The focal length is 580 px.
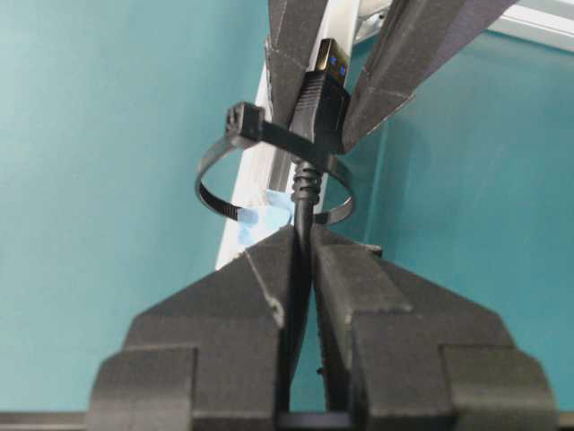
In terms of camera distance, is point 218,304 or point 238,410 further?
point 218,304

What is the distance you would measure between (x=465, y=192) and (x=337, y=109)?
0.084 metres

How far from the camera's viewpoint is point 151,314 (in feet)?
0.266

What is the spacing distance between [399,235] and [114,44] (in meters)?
0.136

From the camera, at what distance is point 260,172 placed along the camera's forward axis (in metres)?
0.184

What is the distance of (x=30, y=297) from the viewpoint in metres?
0.197

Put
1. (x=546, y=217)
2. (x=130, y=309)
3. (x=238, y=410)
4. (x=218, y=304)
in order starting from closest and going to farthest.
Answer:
(x=238, y=410) < (x=218, y=304) < (x=130, y=309) < (x=546, y=217)

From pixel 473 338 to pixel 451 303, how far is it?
0.012 meters

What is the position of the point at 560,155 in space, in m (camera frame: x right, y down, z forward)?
(0.115, -0.028, 0.241)

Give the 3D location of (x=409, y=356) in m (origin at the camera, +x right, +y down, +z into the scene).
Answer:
(0.016, 0.017, 0.074)

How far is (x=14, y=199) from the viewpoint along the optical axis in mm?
208

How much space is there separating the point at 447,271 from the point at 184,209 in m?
0.101

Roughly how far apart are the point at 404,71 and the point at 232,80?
0.112m

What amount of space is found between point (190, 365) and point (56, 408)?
0.137 meters

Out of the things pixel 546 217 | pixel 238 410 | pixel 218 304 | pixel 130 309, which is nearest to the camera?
pixel 238 410

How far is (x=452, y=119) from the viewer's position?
240mm

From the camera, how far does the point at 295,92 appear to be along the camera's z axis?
167 mm

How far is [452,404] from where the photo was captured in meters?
0.067

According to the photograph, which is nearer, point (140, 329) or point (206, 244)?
point (140, 329)

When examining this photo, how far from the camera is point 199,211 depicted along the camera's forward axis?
0.705 feet

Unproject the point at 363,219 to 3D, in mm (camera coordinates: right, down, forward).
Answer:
(30, -2, 221)

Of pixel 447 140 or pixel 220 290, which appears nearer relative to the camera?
pixel 220 290

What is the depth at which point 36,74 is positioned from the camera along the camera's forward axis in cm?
22.6
